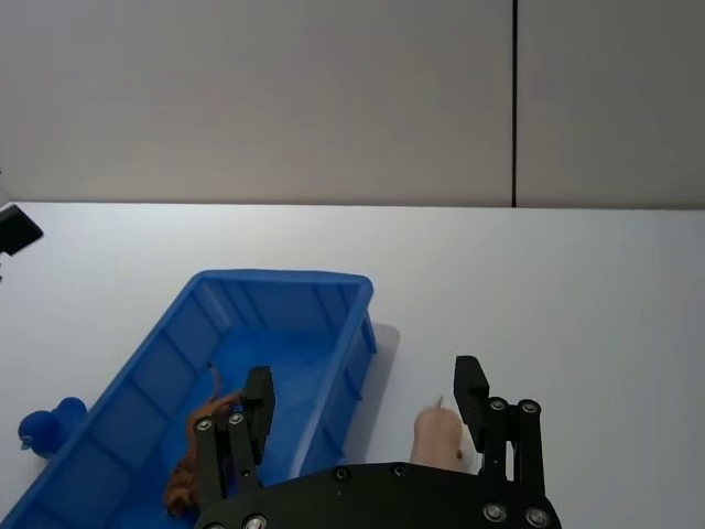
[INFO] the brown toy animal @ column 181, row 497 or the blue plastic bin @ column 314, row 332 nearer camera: the brown toy animal
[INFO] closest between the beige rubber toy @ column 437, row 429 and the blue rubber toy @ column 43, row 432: the beige rubber toy
